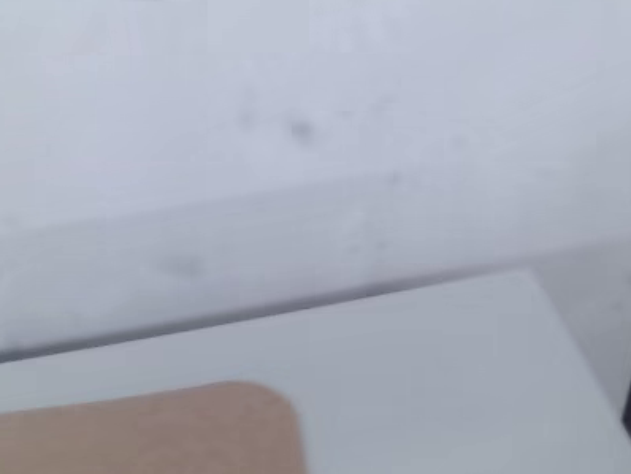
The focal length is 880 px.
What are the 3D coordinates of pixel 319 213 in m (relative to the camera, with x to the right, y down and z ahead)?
(0.004, -0.022, 0.803)

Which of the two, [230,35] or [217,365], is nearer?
[217,365]

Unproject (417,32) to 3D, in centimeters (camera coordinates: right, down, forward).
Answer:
(8.5, -17.2, 71.4)

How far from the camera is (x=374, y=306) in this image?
58.4 centimetres

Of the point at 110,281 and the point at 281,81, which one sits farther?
the point at 110,281

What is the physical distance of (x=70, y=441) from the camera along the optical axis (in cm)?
49.6

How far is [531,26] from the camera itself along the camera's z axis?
733 millimetres

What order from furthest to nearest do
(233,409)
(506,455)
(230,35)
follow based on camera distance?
1. (230,35)
2. (233,409)
3. (506,455)

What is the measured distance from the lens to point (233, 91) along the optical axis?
71.0cm

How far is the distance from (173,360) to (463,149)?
0.369 m

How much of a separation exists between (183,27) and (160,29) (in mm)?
18

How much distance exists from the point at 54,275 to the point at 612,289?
0.616 metres

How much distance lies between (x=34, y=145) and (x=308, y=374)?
0.323 meters

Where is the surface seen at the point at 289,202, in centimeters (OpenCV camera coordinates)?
(-2.3, -3.1, 78.8)

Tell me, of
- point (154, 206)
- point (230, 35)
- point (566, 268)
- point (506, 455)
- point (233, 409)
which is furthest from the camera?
point (566, 268)

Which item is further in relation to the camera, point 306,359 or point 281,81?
point 281,81

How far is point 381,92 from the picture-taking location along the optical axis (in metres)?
0.742

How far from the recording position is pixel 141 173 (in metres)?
0.737

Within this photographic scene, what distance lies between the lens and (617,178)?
864 millimetres

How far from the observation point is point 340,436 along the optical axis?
49.0cm

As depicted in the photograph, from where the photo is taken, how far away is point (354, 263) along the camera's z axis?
847 millimetres

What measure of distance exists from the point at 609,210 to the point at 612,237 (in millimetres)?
42

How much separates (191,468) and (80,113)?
0.338m
